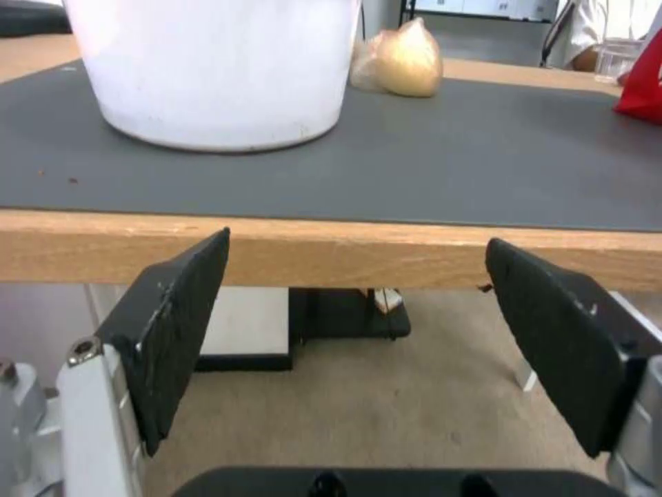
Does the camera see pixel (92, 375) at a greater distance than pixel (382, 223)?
nope
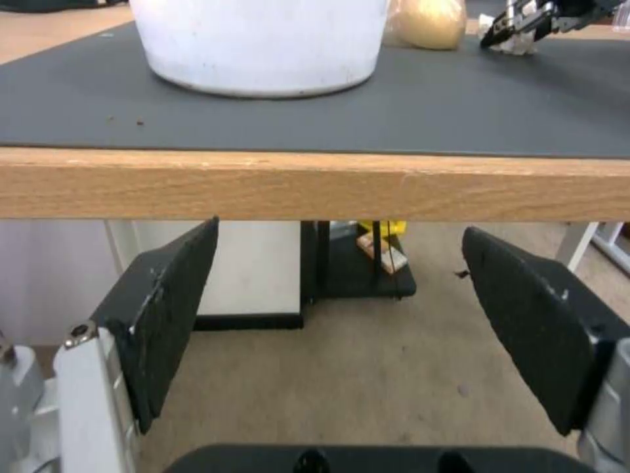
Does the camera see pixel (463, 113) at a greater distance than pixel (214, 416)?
nope
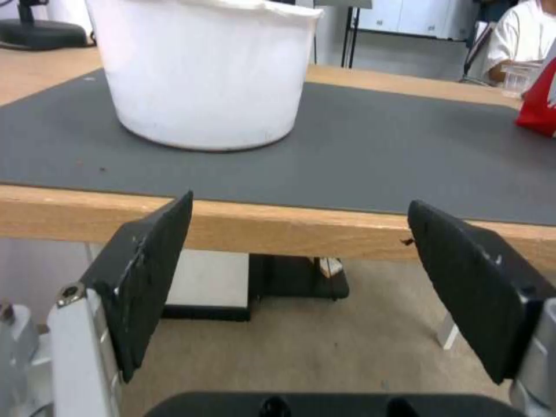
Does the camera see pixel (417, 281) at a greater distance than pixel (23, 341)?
yep
